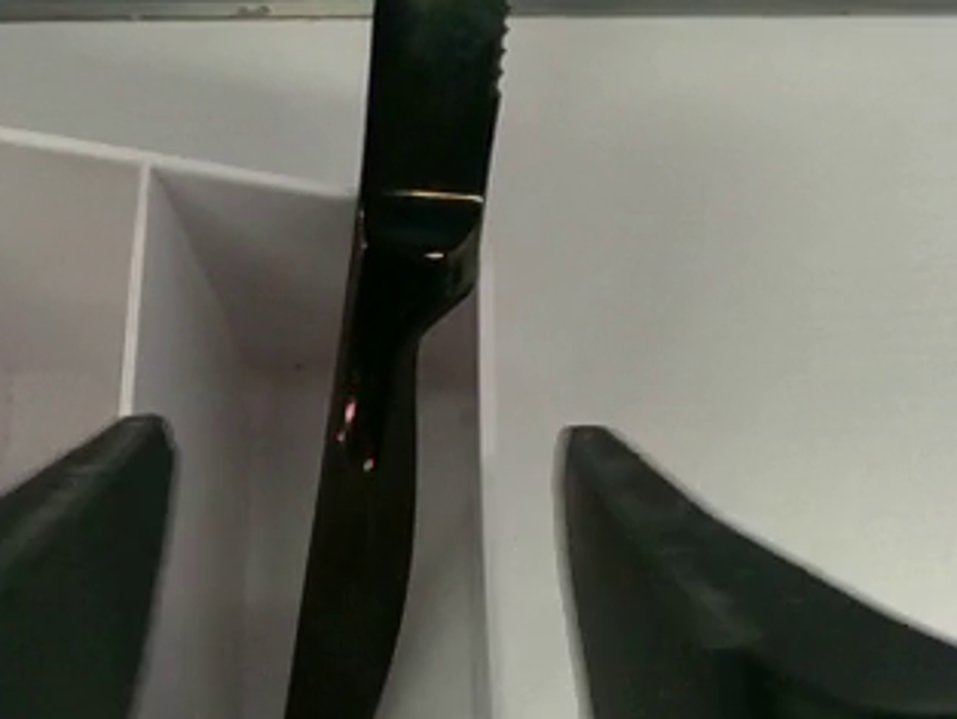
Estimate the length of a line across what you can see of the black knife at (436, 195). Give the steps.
Real span ≈ 1.7 cm
Edges: (362, 186), (483, 201)
Span in pixels = sqrt((483 - 362)^2 + (201 - 186)^2) = 122 px
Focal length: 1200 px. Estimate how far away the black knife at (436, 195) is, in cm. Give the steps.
Depth = focal length * real span / span in pixels = 1200 * 1.7 / 122 = 16.7 cm
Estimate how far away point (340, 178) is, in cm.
26.3
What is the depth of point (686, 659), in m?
0.086
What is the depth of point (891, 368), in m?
0.244
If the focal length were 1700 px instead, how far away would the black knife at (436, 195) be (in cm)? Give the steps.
Depth = focal length * real span / span in pixels = 1700 * 1.7 / 122 = 23.7 cm
